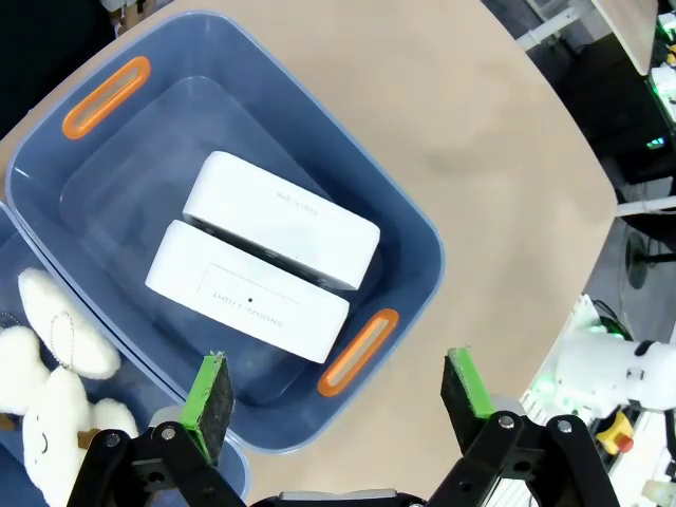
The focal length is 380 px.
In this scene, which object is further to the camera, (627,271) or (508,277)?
(627,271)

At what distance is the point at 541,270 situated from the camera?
1.297 ft

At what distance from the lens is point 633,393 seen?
46.5cm

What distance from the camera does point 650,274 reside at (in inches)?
63.60

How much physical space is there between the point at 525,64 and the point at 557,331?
1.116ft

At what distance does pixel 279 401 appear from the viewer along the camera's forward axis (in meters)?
0.301

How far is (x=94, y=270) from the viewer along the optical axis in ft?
0.819

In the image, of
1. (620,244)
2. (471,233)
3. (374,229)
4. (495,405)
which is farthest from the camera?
(620,244)

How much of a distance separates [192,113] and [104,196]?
10.5 centimetres

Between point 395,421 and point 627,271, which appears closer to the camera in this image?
point 395,421

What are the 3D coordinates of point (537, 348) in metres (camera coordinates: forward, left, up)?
(0.388, -0.227, -0.101)

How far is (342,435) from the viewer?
0.325 metres

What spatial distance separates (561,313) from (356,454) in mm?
286

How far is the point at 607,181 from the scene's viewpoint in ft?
1.467

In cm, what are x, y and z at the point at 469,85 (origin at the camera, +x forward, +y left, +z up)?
(38.5, -14.9, 19.7)

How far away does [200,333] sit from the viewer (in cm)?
29.3

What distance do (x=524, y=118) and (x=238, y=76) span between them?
33.0 centimetres

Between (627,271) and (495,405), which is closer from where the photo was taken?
(495,405)

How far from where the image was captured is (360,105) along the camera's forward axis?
0.348 meters

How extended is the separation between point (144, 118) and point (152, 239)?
0.107 m

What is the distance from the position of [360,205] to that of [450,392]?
0.209 meters

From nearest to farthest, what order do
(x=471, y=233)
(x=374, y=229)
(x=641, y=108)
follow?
(x=374, y=229) → (x=471, y=233) → (x=641, y=108)

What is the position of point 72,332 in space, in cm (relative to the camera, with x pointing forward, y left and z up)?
(22.9, 19.3, -5.3)
